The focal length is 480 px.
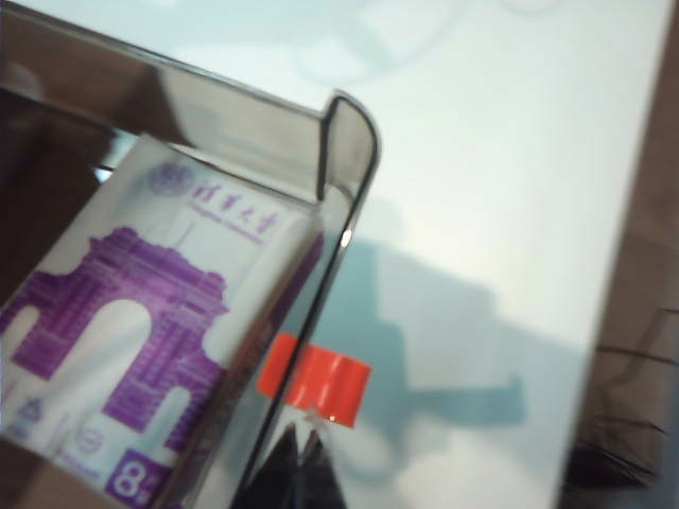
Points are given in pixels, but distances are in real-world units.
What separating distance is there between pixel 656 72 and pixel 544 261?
0.542ft

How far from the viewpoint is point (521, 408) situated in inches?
9.10

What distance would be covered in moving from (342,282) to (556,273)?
0.377 ft

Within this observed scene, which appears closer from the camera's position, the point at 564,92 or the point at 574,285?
the point at 574,285

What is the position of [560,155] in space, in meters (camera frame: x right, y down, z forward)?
(0.125, -0.059, 0.286)

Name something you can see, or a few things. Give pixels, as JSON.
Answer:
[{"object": "red-orange tab handle", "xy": [315, 383]}]

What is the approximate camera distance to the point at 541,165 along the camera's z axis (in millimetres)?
283

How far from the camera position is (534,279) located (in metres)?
0.256

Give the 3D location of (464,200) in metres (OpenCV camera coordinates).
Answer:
(0.065, -0.031, 0.271)

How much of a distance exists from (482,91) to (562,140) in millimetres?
57

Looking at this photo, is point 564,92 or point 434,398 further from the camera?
point 564,92

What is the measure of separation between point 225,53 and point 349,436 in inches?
9.14

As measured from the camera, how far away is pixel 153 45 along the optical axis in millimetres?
294

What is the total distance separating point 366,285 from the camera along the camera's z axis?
0.249 m

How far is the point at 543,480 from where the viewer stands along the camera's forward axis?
0.220 meters

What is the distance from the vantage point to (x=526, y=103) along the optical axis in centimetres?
29.9

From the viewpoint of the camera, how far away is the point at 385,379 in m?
0.232

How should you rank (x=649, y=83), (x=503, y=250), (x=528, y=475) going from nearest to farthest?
(x=528, y=475) < (x=503, y=250) < (x=649, y=83)
